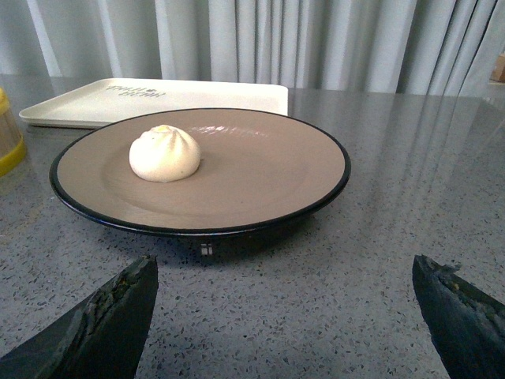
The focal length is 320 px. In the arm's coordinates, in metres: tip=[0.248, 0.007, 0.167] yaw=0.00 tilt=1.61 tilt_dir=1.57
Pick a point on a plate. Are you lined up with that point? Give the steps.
Plate: at (271, 169)
Where the gripper would land if it went straight down: below the picture
Gap right in the picture ≈ 0.008 m
Gap up in the picture ≈ 0.179 m
Picture right, in the arm's axes = (cos(yaw), sin(yaw)) = (cos(0.00), sin(0.00)) = (1.000, 0.000)
Picture up, in the arm's axes = (-sin(yaw), cos(yaw)) = (0.000, 1.000)
Move = gap right * picture right + gap up * picture up = 0.008 * (1.000, 0.000) + 0.179 * (0.000, 1.000) = (0.008, 0.179) m
New position = tip + move = (0.248, 0.007) + (0.008, 0.179) = (0.256, 0.186) m
Distance to move = sqrt(0.008^2 + 0.179^2) = 0.179 m
Lined up (within 0.02 m)? 0.179 >= 0.02, so no
